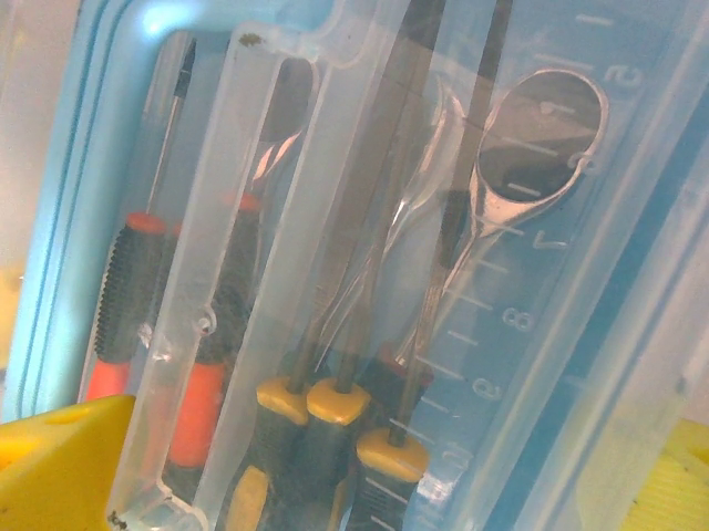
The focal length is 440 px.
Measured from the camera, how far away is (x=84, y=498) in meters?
0.074

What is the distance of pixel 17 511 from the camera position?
6.0 centimetres

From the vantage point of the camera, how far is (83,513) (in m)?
0.074

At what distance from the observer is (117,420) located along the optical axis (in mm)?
83

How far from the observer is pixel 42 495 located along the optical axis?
64mm

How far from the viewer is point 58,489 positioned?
0.067 metres

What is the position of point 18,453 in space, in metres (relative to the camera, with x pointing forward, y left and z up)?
(0.072, 0.056, -0.031)

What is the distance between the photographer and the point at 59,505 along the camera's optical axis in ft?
0.223

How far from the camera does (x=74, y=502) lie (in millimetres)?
71

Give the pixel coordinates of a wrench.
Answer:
(537, 149)
